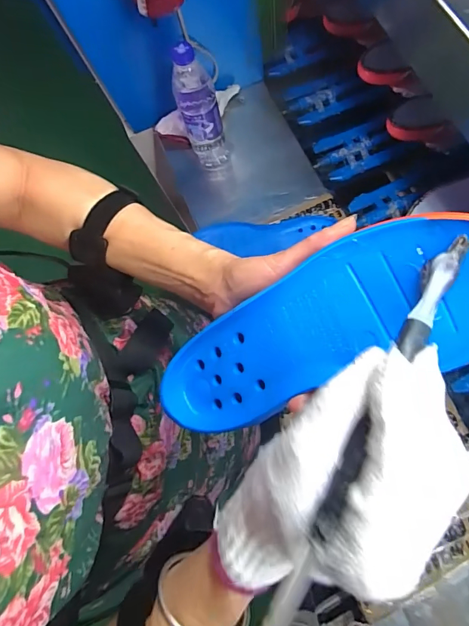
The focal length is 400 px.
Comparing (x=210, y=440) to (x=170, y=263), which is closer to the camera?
(x=170, y=263)

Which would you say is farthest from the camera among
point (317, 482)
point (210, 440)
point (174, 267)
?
point (210, 440)

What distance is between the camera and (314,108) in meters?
0.746

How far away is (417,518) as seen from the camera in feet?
0.620

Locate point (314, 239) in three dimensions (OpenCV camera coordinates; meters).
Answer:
(0.056, -0.052, 0.268)

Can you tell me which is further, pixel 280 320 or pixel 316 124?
pixel 316 124

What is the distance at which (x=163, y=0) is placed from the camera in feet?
1.533

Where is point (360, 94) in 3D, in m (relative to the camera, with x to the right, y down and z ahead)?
(0.251, -0.436, 0.729)

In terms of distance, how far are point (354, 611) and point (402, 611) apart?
0.071 metres

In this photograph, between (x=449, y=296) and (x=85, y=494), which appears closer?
(x=449, y=296)

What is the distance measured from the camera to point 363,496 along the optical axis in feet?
0.585

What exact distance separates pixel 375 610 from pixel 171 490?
13.39 inches

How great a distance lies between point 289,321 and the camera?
27.8 cm

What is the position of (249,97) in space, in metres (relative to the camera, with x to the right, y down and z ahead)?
(0.032, -0.426, 0.741)

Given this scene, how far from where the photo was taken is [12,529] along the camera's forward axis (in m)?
0.216

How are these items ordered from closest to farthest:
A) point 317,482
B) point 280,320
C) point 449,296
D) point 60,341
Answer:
point 317,482, point 449,296, point 60,341, point 280,320

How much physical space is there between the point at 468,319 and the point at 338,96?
2.251ft

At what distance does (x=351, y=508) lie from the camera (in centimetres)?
18.1

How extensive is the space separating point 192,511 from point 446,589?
1.411 feet

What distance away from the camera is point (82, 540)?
0.274m

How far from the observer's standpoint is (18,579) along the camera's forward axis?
0.216 metres

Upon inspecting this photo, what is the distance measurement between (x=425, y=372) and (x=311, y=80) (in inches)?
30.04
